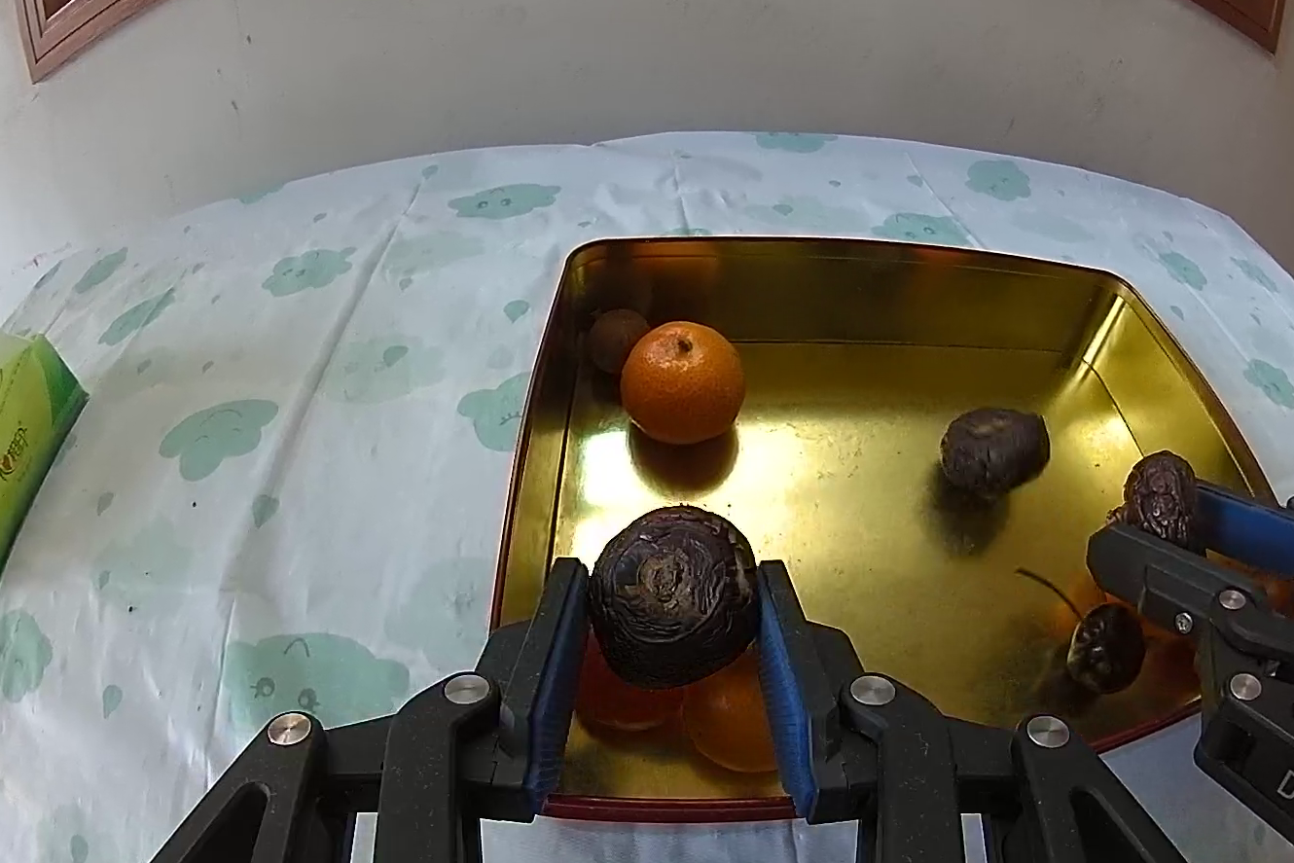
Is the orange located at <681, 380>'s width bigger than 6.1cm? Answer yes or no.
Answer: No.
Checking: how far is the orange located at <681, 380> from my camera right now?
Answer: 18.6cm.
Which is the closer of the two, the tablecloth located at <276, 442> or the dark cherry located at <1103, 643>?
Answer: The dark cherry.
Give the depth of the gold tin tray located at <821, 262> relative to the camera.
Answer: 21.1cm.
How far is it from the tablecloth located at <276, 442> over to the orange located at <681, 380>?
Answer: 16.5cm.
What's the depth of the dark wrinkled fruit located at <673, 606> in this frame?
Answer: 10.5cm.
